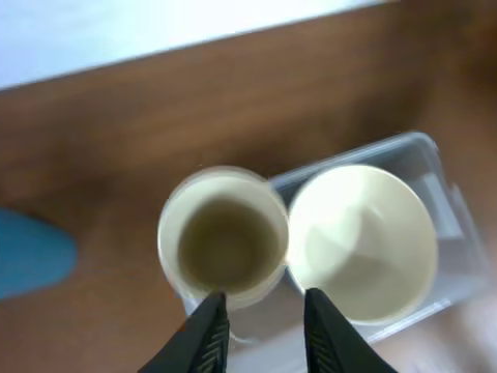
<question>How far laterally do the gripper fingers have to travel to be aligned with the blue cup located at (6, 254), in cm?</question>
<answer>Estimate: 20.5 centimeters to the left.</answer>
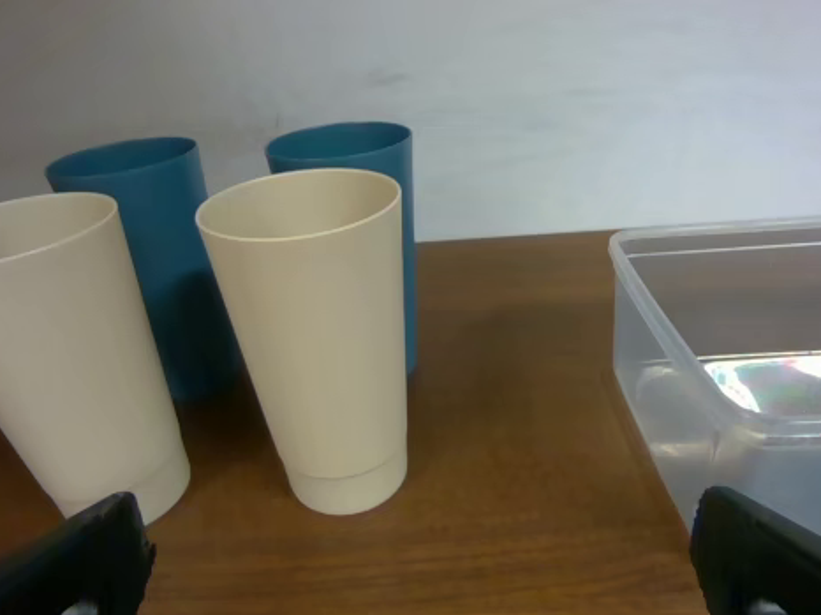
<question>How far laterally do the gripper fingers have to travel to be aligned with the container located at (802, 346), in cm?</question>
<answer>Estimate: 26.1 centimeters to the right.</answer>
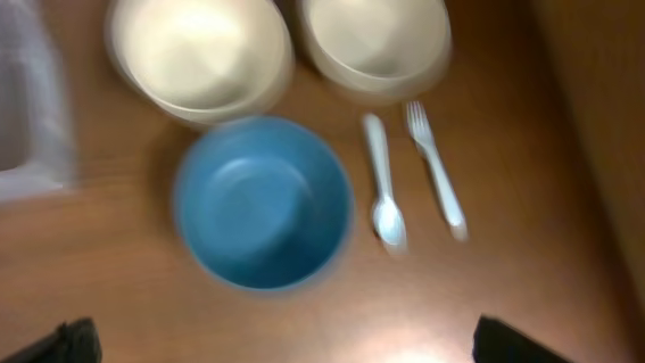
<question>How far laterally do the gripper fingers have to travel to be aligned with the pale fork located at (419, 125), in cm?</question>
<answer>Estimate: 17.7 centimeters to the right.</answer>
